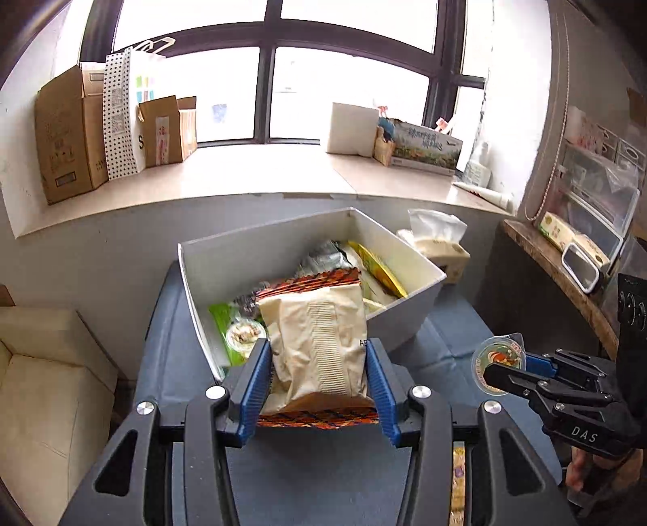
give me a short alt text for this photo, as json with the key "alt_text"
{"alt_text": "a gripper with blue pads around a beige packet by a white bin, near a curved window"}

If I'm looking through this camera, how far away is the beige snack bag at [320, 344] (centimetres)?
11.4 cm or so.

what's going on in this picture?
a black gripper with blue pads is around a beige snack bag at the front of a white bin of packets, on a blue-grey padded surface by a curved window.

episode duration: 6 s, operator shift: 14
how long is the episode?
6 s

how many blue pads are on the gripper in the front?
there are two blue pads on it.

